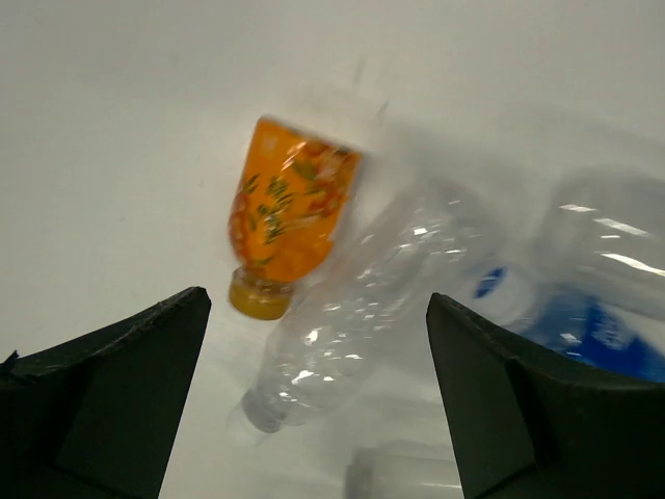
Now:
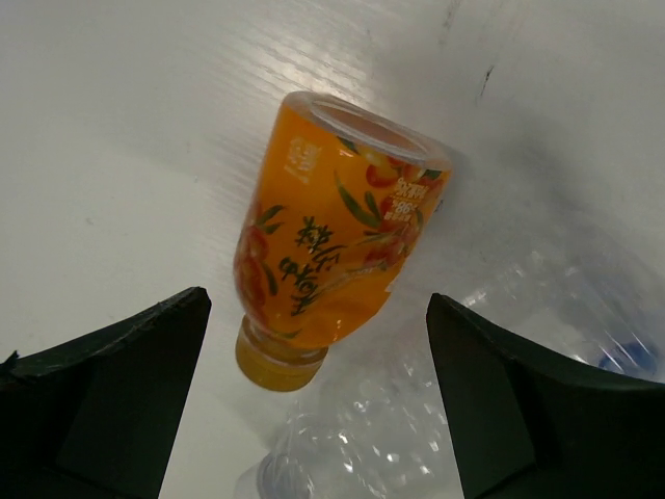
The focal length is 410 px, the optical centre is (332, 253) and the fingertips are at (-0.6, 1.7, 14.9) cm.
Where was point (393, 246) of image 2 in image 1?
[326, 200]
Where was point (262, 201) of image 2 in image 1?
[246, 174]
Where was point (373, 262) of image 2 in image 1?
[315, 210]
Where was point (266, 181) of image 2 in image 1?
[249, 161]
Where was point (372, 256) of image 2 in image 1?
[313, 205]
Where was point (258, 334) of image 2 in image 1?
[245, 272]
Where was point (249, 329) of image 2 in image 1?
[239, 274]
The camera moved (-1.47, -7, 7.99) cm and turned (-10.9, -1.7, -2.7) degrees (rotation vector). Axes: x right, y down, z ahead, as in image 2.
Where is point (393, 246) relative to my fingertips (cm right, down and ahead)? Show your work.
In image 1: (326, 200)
Lens distortion: small
Without the rotation = (326, 200) rotated by (10.9, 1.7, 2.7) degrees = (343, 118)
Parallax in y = 118 − 246 = -128 px
Pixels from centre = 118 − 253 = -135 px
Depth = (focal length × move down − pixels from centre × move ahead) ÷ parallax = (410 × (-7) − (-135) × 7.99) ÷ (-128) = (-2870 − (-1078.65)) ÷ (-128) = -1791.35 ÷ (-128) = 14.0 cm
Right of the camera = (x − centre x) × depth ÷ focal length = (393 − 332) × 14.0 ÷ 410 = 2.1 cm
Down from the camera = (y − centre y) × depth ÷ focal length = (246 − 253) × 14.0 ÷ 410 = -0.2 cm
From the fingertips = (right, down, depth) − fingertips = (2.1, -0.2, 14.0) − (-0.6, 1.7, 14.9) = (2.7, -1.9, -0.9) cm
Between the fingers? no
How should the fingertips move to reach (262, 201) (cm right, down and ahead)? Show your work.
In image 1: (246, 174)
Lens distortion: small
Without the rotation = (246, 174) rotated by (10.9, 1.7, 2.7) degrees = (260, 86)
Parallax in y = 86 − 201 = -115 px
Pixels from centre = 86 − 253 = -167 px
Depth = (focal length × move down − pixels from centre × move ahead) ÷ parallax = (410 × (-7) − (-167) × 7.99) ÷ (-115) = (-2870 − (-1334.33)) ÷ (-115) = -1535.67 ÷ (-115) = 13.4 cm
Right of the camera = (x − centre x) × depth ÷ focal length = (262 − 332) × 13.4 ÷ 410 = -2.3 cm
Down from the camera = (y − centre y) × depth ÷ focal length = (201 − 253) × 13.4 ÷ 410 = -1.7 cm
From the fingertips = (right, down, depth) − fingertips = (-2.3, -1.7, 13.4) − (-0.6, 1.7, 14.9) = (-1.7, -3.4, -1.5) cm
Between the fingers? no
